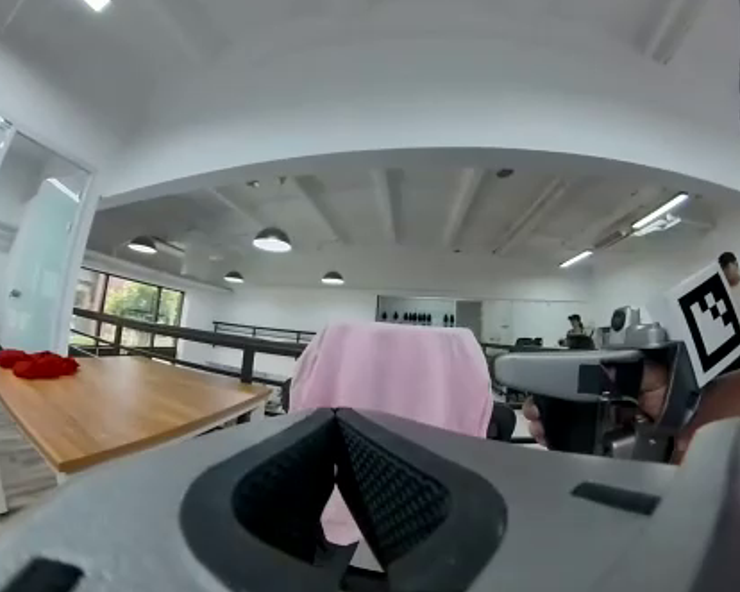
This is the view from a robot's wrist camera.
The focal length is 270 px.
Work out whether pixel 286,43 or pixel 170,387 is the more distant one. Pixel 286,43.
How far off is pixel 227,101 from pixel 170,387? 2.38 m.
Please estimate how far pixel 335,179 lies from pixel 347,76. 3.10 m.
How far away does pixel 347,76 sit from the point where this was shot? 1.72 m.
closer to camera: pixel 535,143 or pixel 133,131? Pixel 535,143.
what's the gap in depth from pixel 227,101 to pixel 335,179 2.88 m.
Any idea how far pixel 286,43 is from pixel 133,131? 2.02 m.
